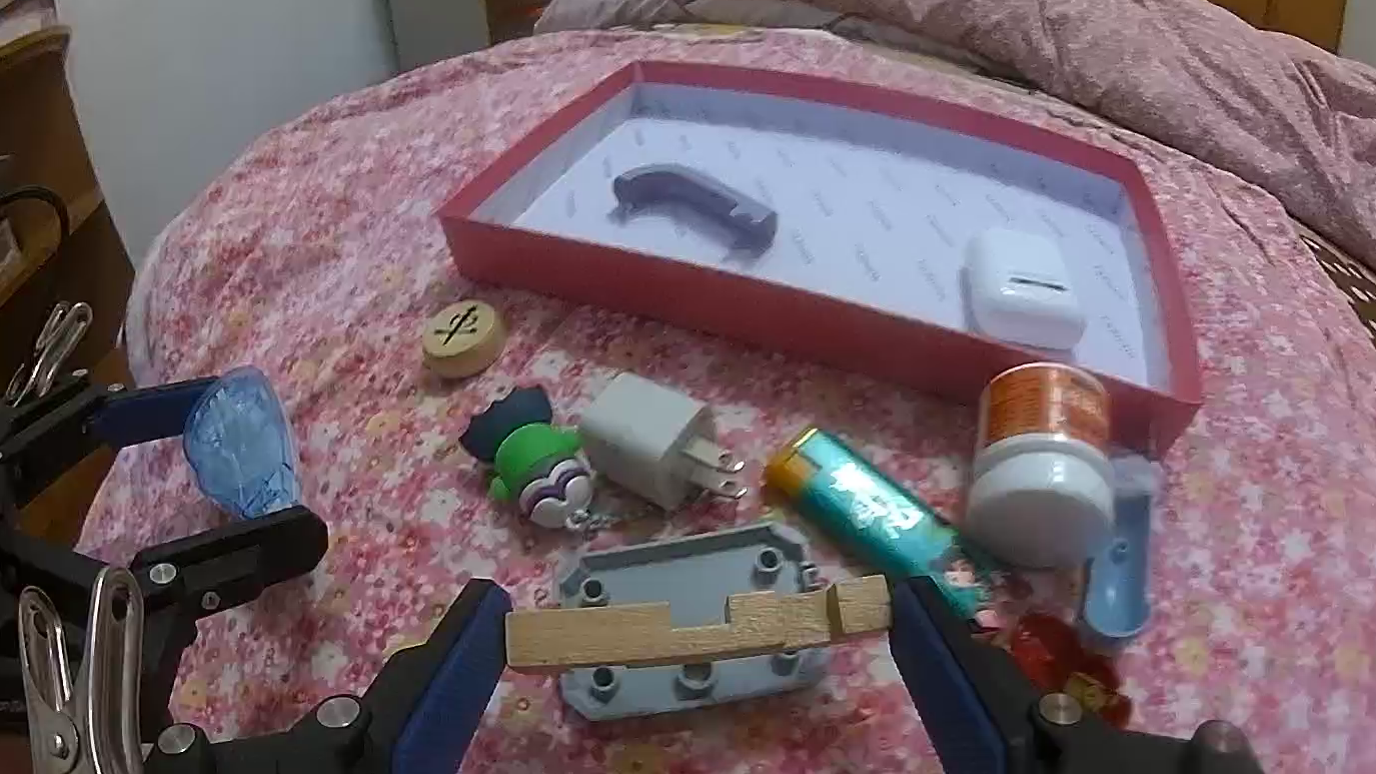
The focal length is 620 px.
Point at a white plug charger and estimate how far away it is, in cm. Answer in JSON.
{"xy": [653, 441], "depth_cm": 15.6}
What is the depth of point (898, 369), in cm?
18.6
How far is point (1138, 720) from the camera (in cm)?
12.0
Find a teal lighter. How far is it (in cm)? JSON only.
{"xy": [862, 511], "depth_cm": 15.6}
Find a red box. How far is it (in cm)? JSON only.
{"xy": [803, 342], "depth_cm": 19.4}
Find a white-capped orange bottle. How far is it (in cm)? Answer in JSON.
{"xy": [1038, 462], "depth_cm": 13.4}
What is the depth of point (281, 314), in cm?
25.0
